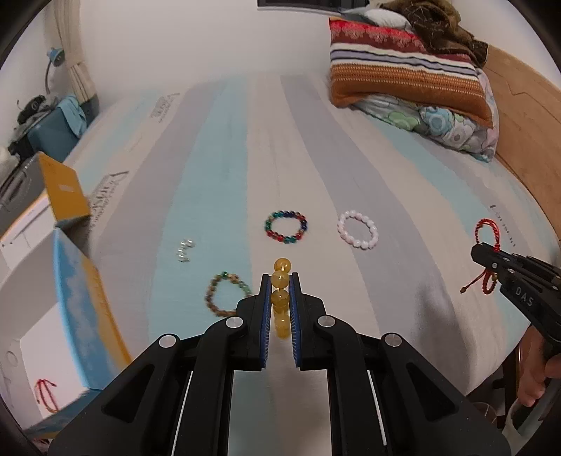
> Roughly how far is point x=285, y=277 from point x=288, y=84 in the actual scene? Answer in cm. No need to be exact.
My estimate is 98 cm.
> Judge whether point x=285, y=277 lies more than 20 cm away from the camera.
No.
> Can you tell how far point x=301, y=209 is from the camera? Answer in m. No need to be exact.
The camera is 0.37 m from point x=301, y=209.
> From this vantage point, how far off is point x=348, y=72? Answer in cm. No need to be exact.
Point x=348, y=72 sits about 60 cm away.
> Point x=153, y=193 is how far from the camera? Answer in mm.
About 399 mm.
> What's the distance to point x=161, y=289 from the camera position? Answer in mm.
I'd estimate 266 mm.
